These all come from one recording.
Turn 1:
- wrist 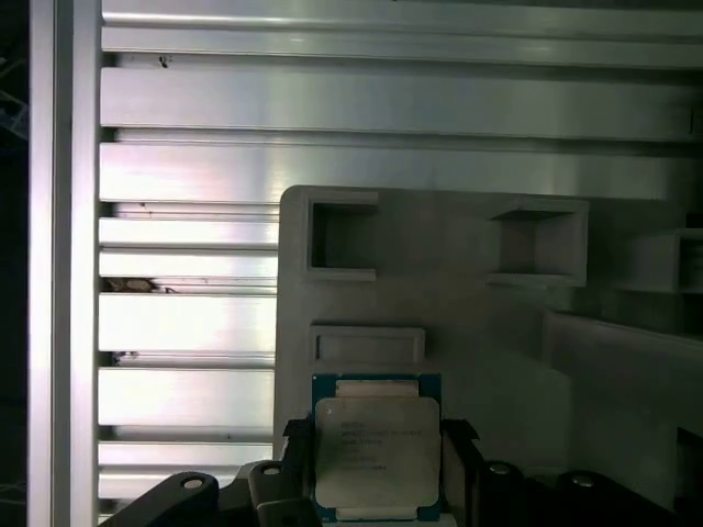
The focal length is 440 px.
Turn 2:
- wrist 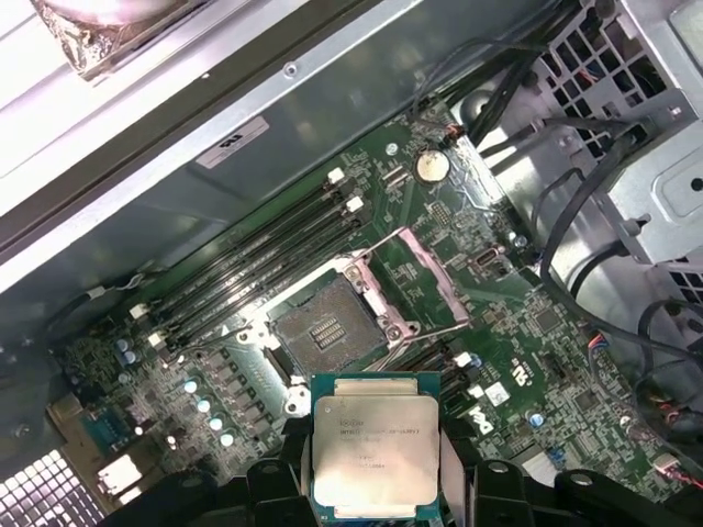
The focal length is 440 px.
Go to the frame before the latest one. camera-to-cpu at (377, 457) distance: 14.3 cm.
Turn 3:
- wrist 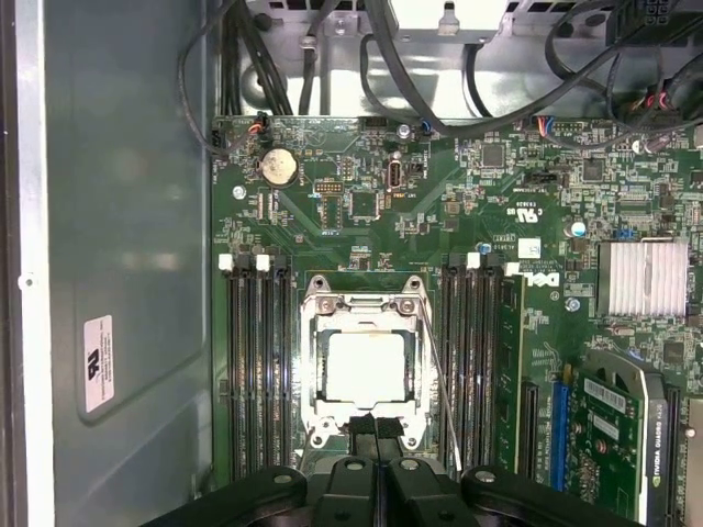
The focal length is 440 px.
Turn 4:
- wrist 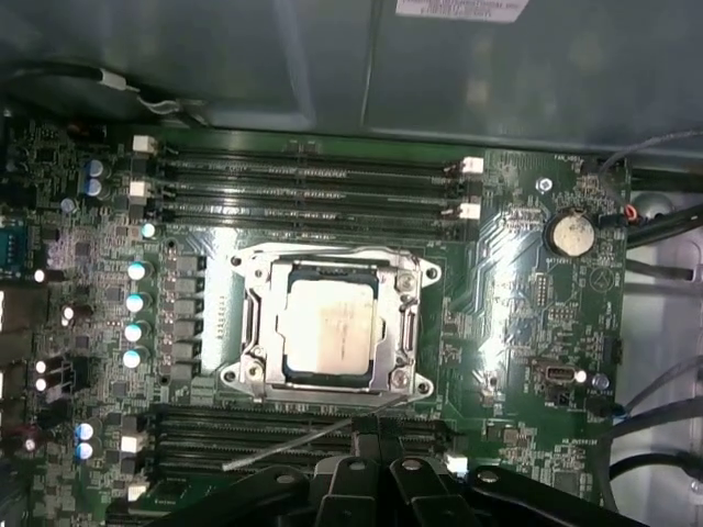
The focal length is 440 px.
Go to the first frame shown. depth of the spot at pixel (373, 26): 23.3 cm.
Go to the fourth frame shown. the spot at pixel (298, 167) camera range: 21.0 cm.
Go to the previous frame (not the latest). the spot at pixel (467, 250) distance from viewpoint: 25.7 cm.
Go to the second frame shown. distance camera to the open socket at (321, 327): 28.0 cm.
